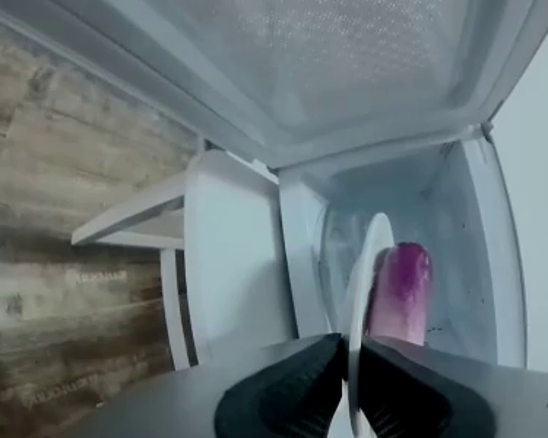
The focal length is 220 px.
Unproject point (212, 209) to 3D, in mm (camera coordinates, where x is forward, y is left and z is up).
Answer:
(182, 49, 8)

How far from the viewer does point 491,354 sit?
126mm

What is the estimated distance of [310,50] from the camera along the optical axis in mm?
99

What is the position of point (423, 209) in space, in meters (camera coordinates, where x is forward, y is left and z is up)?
(0.378, -0.299, 0.023)

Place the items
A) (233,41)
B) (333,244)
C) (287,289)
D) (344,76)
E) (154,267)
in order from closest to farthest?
(233,41), (344,76), (287,289), (333,244), (154,267)

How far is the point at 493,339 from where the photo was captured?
0.126 m

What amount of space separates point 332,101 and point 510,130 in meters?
0.588

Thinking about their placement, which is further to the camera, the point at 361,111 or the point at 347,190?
the point at 347,190

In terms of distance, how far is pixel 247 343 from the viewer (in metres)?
0.175

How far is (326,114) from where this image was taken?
152 mm

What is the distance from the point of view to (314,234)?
253 mm

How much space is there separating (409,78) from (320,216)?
7.51 inches

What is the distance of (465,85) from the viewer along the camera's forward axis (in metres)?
0.096

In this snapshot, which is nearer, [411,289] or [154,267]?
[411,289]

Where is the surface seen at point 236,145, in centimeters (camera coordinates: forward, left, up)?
(18.4, 3.3, 6.0)

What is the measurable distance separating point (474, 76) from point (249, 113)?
0.152 metres

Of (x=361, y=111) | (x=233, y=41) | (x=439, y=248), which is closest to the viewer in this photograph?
(x=233, y=41)

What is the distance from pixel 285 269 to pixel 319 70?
199 mm

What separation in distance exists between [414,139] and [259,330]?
8.98 inches

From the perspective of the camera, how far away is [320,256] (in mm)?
250

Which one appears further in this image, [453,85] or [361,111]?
[361,111]

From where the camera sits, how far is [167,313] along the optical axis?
50.6 cm

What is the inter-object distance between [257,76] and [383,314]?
157 millimetres
